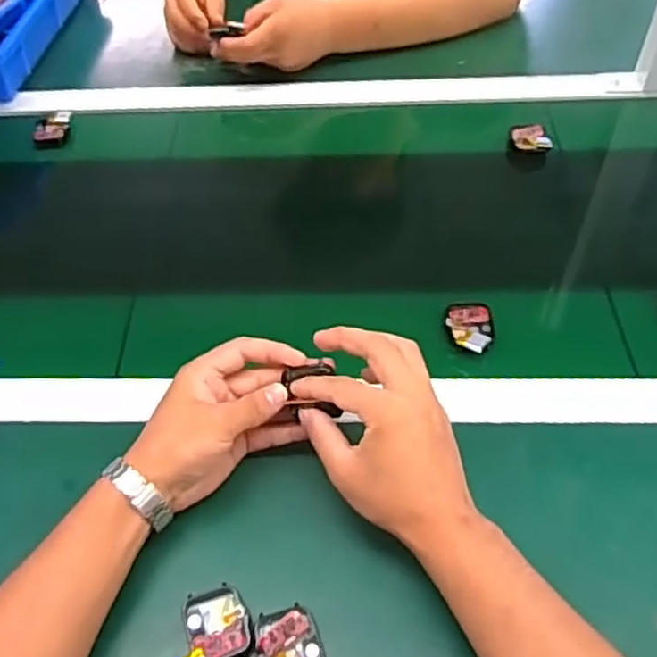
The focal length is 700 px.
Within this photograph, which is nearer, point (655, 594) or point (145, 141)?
point (655, 594)

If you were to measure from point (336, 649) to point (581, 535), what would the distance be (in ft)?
0.587

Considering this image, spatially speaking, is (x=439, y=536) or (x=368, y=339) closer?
(x=439, y=536)

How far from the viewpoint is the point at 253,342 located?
46.1 cm

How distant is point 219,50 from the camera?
82.9 centimetres

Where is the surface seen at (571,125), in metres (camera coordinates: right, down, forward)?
(0.378, -0.314, 1.155)

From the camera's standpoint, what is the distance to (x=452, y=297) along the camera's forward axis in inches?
23.68

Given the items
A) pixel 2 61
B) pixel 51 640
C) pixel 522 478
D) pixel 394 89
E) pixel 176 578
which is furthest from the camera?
pixel 394 89

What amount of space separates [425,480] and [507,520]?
10.6 cm

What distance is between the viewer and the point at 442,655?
409mm

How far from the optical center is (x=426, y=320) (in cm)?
58.8

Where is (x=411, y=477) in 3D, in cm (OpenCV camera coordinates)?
(4.8, 8.7, 40.7)

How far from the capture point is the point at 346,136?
1.247m

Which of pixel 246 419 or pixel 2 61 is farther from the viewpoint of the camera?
pixel 2 61

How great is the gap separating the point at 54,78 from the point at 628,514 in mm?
818

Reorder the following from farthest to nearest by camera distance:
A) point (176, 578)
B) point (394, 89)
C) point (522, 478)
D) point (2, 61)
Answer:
point (394, 89), point (2, 61), point (522, 478), point (176, 578)

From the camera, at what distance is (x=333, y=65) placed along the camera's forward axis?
86.4cm

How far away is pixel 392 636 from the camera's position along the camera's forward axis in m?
0.417

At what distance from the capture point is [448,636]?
0.415m

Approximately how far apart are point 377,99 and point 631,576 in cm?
62.5

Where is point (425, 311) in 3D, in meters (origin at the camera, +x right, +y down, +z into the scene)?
(0.080, -0.012, 0.592)

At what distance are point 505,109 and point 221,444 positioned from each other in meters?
0.913

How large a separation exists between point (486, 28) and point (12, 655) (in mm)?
828
